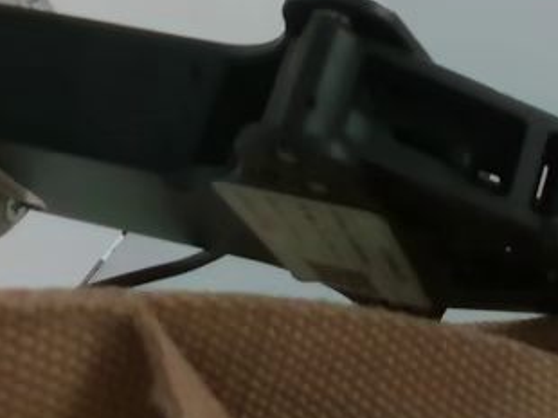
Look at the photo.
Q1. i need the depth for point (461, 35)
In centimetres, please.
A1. 76.0 cm

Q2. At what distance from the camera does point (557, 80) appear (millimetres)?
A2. 697 mm

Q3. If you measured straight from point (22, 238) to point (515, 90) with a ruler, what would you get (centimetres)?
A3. 35.4 cm

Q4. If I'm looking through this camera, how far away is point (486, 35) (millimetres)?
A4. 749 mm

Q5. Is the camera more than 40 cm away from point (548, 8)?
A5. Yes

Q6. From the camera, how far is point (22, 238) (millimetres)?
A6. 785 mm

